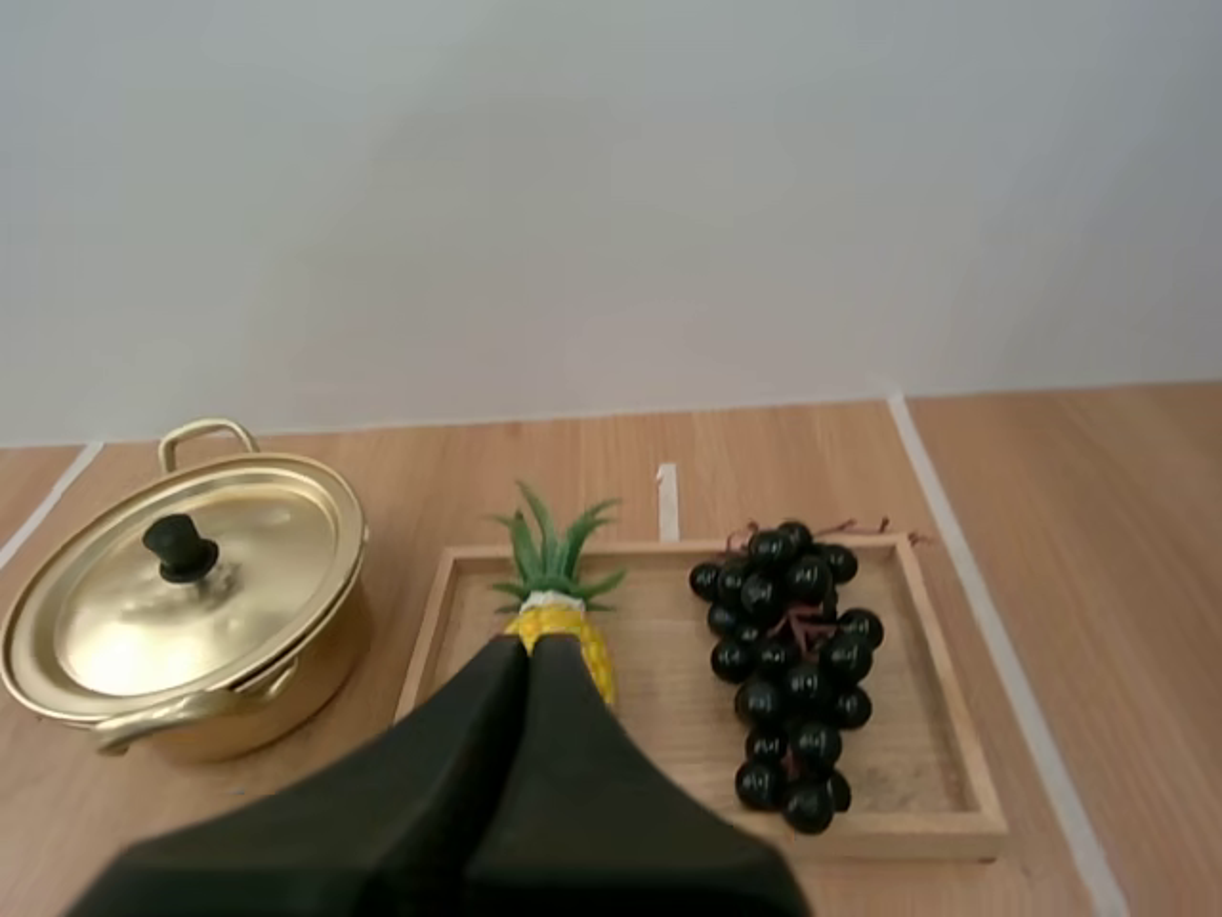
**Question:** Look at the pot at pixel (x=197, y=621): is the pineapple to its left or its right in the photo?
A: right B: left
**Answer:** A

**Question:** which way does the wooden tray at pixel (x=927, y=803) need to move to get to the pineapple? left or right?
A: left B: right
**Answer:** A

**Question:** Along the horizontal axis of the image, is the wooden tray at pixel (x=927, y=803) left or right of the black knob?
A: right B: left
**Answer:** A

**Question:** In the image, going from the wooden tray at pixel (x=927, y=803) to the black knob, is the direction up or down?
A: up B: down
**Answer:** A

